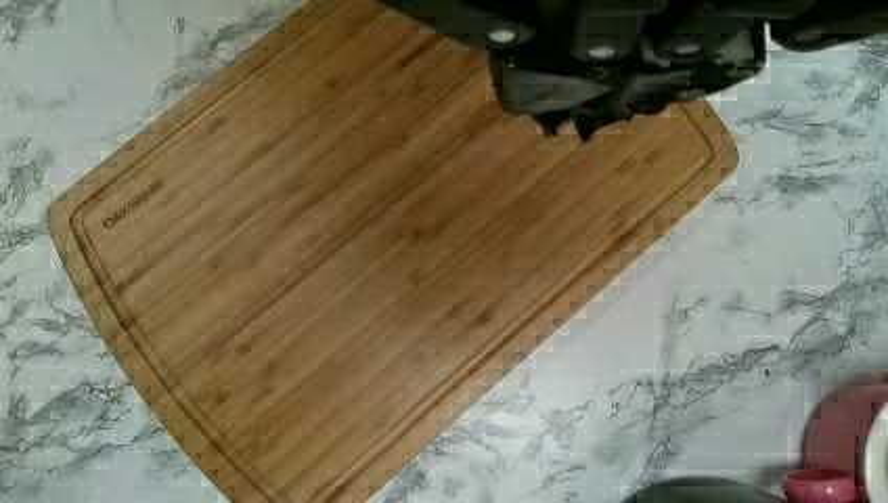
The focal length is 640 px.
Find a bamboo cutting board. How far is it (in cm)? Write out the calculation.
Position in the image: (375, 260)
Edge pixels: (243, 53), (519, 360)
Size in the image = √((519 − 243)² + (360 − 53)²) = 413 px
True size ≈ 29.6 cm
Distance = focal length × true size / size in the image = 640 × 29.6 / 413 = 45.9 cm
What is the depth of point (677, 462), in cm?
42.7
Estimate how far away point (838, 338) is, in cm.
43.9
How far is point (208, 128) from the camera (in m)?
0.462
